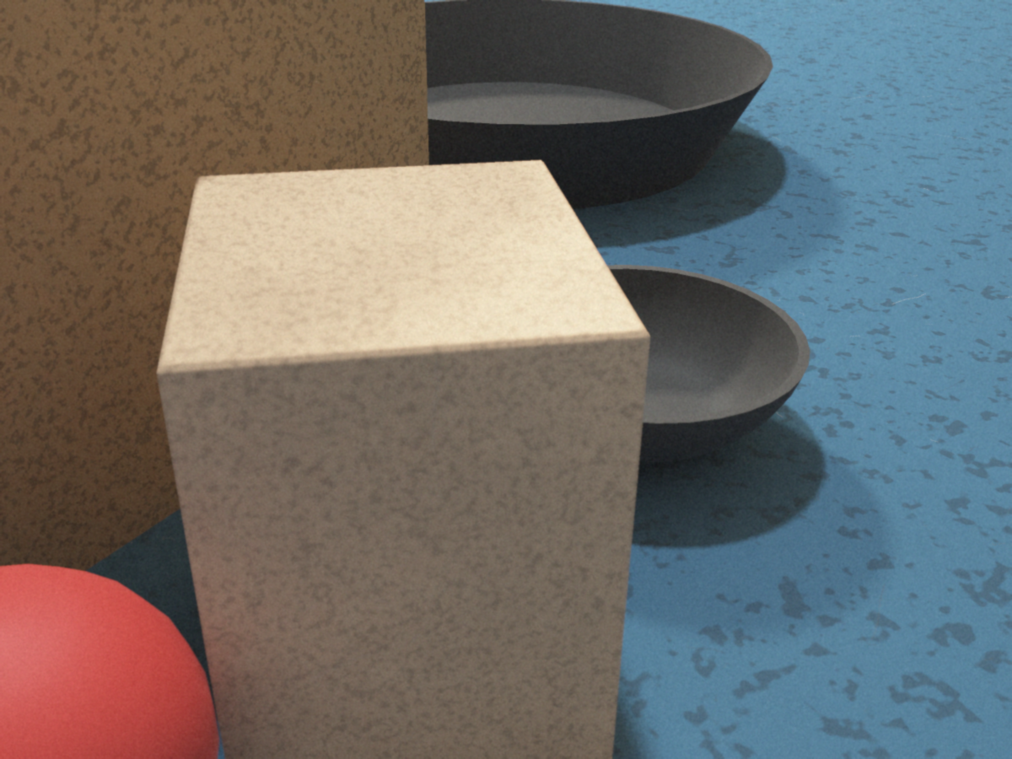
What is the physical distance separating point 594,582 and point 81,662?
0.082m

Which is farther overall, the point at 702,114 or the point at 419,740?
the point at 702,114

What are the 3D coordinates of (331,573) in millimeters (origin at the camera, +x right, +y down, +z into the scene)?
(-28, 31, 174)

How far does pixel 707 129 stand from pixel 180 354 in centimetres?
34.6

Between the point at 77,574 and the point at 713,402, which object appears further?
the point at 713,402

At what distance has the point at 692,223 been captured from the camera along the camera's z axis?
44.9 cm

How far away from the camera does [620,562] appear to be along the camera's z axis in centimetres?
18.3

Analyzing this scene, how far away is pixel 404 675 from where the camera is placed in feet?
0.616

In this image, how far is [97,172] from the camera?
0.227 m

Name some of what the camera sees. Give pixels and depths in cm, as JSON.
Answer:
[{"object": "box", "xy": [405, 462], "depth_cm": 16.5}]

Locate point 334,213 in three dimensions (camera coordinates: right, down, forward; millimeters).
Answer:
(-32, -31, 200)

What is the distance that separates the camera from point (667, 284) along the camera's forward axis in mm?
340

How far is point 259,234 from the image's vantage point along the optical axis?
191mm

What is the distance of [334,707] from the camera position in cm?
18.9

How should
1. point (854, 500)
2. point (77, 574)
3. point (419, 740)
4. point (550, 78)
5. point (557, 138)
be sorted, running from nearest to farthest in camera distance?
point (77, 574), point (419, 740), point (854, 500), point (557, 138), point (550, 78)

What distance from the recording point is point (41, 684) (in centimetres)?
15.2

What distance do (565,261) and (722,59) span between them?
41.0 centimetres

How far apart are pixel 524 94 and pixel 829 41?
0.258 m
